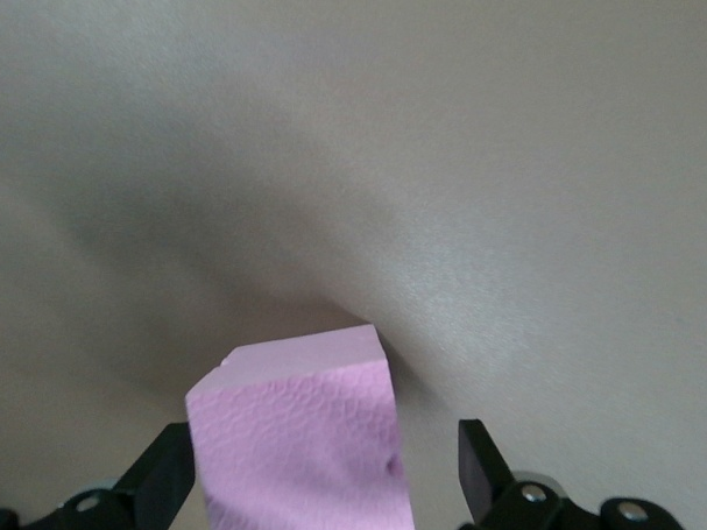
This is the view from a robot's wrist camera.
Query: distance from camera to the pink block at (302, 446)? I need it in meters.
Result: About 0.13 meters from the camera.
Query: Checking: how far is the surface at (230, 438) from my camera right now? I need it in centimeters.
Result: Roughly 13 centimeters.
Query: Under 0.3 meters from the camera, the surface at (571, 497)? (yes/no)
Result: yes
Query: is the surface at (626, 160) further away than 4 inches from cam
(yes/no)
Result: yes
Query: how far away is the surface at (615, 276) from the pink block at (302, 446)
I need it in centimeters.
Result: Estimated: 15 centimeters.
